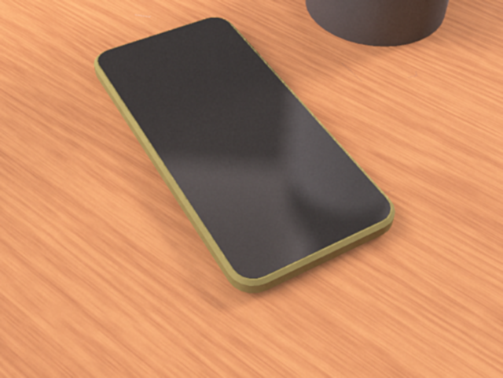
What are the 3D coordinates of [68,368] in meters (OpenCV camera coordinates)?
(-0.063, 0.061, 0.242)

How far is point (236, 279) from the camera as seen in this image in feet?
0.85

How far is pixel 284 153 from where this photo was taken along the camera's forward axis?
0.30 metres

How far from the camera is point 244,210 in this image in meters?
0.28

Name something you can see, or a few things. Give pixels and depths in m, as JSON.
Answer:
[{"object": "phone", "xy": [242, 153], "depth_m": 0.298}]

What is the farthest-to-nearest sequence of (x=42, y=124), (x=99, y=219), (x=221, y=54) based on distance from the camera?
(x=221, y=54) > (x=42, y=124) > (x=99, y=219)

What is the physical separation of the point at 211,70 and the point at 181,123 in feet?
0.12

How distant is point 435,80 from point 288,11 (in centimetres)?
8.9

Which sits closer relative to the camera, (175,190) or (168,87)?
(175,190)

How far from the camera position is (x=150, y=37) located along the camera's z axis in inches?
13.73

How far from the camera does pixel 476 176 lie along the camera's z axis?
0.995 ft

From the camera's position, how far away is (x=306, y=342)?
0.820ft

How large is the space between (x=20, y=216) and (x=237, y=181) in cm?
8.9

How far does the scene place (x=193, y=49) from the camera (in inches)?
13.51

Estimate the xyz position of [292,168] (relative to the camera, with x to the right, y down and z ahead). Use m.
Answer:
(0.017, -0.009, 0.293)

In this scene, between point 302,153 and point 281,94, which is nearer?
point 302,153

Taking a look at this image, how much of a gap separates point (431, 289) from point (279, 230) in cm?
6.1

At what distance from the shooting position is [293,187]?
286 millimetres
